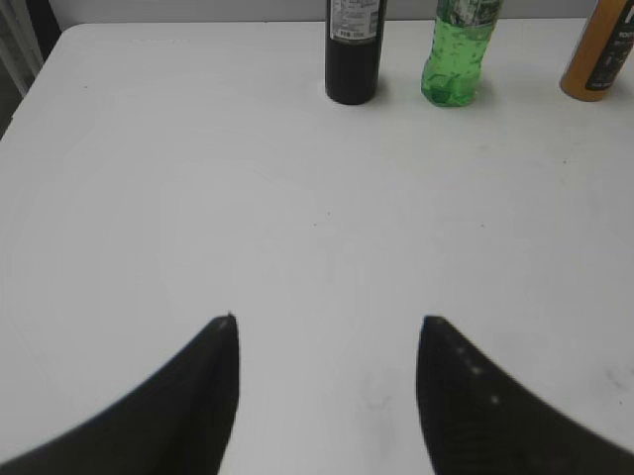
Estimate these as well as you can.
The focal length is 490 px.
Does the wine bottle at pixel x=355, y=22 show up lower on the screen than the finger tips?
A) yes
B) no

B) no

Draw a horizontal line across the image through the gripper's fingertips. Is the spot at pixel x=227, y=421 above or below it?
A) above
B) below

B) below

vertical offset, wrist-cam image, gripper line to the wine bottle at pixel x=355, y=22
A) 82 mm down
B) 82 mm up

B) 82 mm up

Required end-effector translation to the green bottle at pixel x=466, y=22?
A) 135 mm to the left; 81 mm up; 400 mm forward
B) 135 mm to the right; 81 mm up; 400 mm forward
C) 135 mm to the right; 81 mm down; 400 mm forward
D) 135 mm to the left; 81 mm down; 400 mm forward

B) 135 mm to the right; 81 mm up; 400 mm forward

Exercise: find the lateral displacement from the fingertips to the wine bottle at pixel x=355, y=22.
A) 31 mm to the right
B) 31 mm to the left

A) 31 mm to the right

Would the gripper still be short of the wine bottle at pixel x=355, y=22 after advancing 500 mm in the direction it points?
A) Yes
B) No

B) No

